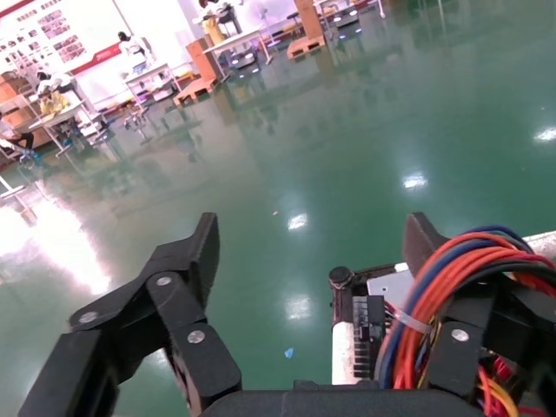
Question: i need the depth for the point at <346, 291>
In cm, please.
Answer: approx. 42.4 centimeters

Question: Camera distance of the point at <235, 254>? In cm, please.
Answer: approx. 227.4 centimeters

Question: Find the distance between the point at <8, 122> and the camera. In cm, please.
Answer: approx. 670.2 centimeters

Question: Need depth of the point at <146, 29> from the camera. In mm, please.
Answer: approx. 6593 millimeters

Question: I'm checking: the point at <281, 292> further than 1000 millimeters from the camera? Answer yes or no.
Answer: yes

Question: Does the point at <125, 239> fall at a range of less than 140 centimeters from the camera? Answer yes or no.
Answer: no

